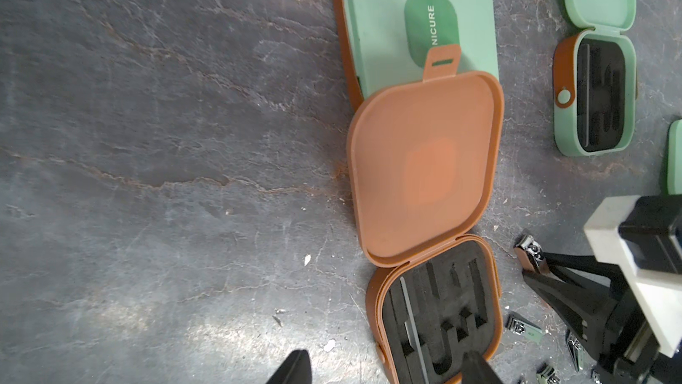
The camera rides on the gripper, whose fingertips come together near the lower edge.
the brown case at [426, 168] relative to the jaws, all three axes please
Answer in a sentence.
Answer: Relative to the gripper's fingertips, the brown case at [426, 168] is positioned 27 mm to the right, 30 mm up and 104 mm forward.
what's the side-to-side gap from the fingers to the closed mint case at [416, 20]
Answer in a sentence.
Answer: To be in line with the closed mint case at [416, 20], the fingertips should slide 21 mm to the right.
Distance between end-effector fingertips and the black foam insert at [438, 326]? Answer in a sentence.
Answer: From the fingertips, the distance to the black foam insert at [438, 326] comes to 134 mm.
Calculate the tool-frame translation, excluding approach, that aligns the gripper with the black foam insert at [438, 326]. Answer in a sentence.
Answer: It's 43 mm to the right and 86 mm down in the gripper's frame.
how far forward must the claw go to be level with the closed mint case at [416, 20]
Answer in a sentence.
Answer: Measured along the approach axis, the fingertips are short of the closed mint case at [416, 20] by 141 mm.
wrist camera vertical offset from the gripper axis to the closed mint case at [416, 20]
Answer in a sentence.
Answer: In the end effector frame, the vertical misalignment between the approach axis and the closed mint case at [416, 20] is 106 mm up.
